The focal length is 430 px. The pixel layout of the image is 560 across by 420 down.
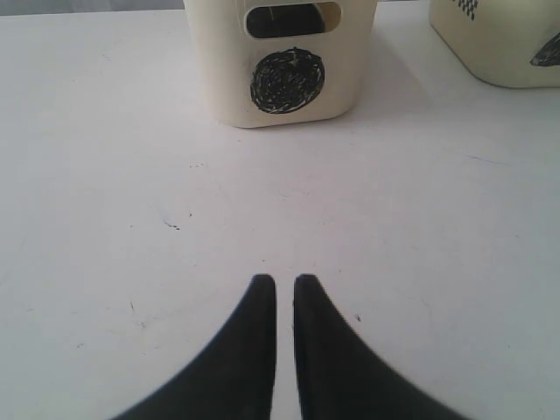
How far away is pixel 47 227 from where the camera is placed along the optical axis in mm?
318

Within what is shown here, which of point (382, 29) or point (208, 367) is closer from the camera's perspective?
point (208, 367)

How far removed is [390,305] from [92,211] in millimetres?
228

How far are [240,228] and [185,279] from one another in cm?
5.6

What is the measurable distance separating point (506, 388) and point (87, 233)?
0.282 meters

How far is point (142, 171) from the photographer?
369mm

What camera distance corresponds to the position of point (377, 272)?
287 mm

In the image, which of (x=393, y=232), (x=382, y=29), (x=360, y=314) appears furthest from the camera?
(x=382, y=29)

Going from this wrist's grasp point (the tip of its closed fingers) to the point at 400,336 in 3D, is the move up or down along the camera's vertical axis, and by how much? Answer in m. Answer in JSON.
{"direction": "down", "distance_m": 0.053}

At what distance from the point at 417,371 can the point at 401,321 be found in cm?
3.1

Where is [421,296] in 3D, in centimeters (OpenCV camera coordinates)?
(9.0, 6.7, 27.4)

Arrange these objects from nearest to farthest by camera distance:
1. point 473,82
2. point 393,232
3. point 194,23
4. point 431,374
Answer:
1. point 431,374
2. point 393,232
3. point 194,23
4. point 473,82

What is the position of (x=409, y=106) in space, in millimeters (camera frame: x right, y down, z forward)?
(135, -87, 448)

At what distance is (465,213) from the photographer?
13.00 inches

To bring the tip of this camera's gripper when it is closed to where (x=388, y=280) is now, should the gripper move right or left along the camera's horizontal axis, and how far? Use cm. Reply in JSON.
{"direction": "right", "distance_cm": 7.0}

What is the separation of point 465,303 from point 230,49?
25.2 cm

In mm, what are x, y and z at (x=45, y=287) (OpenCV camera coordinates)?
(-148, 62, 278)

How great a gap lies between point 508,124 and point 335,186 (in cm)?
20.0

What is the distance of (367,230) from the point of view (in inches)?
12.44

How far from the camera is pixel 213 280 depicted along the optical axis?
28.2 centimetres

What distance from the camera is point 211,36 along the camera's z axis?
343mm

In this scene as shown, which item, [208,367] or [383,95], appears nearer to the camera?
[208,367]

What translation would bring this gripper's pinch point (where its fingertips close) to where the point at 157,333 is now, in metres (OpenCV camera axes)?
(-0.072, 0.052, 0.133)

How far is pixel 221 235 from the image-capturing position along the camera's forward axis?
31.2 centimetres

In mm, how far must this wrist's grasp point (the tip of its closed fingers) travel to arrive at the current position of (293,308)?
149

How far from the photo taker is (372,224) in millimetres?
321

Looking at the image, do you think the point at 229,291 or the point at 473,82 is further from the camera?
the point at 473,82
